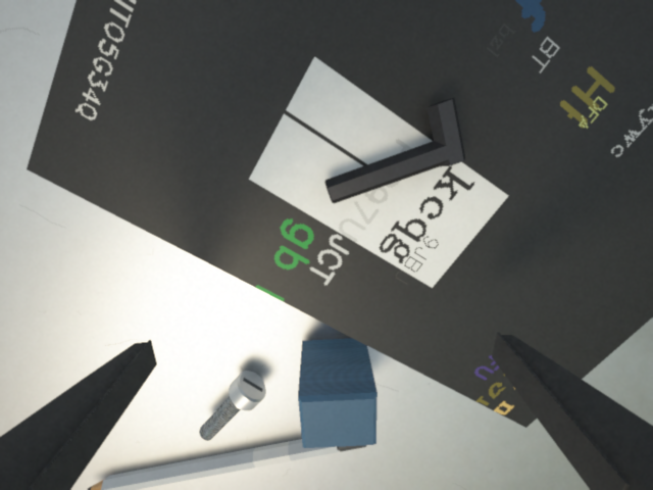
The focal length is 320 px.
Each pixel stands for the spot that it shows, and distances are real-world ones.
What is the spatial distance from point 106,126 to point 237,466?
0.159 metres

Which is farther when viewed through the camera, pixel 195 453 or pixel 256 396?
pixel 195 453

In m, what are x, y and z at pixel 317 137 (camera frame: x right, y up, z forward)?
(-0.002, 0.029, 0.087)

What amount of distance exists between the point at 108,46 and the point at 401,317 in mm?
112

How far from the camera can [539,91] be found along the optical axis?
8.4cm

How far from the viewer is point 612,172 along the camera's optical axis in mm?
92

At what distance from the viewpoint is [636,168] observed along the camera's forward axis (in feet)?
0.301

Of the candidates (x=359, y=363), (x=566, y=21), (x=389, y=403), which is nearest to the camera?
(x=566, y=21)

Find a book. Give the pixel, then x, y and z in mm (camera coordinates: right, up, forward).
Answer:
[354,91], at (7, 40, 83)

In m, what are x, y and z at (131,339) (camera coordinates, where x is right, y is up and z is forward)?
(-0.085, -0.041, 0.139)

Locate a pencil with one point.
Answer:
(214,466)

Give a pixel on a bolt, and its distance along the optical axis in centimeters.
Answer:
[241, 397], 13.3 centimeters

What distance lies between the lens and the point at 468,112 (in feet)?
0.280

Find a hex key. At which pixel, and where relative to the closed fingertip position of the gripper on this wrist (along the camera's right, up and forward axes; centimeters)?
(407, 159), offset (2.2, 5.0, -0.2)

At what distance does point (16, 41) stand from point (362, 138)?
111 mm

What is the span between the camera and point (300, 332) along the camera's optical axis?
0.139 meters

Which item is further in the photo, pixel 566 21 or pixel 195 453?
pixel 195 453

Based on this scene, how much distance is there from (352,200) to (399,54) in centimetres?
3.9

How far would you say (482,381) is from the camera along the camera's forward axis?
11.9 cm

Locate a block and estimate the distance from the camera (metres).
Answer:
(337,394), 0.111 metres

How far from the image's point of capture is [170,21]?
77 millimetres

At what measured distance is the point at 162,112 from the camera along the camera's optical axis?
0.275 ft
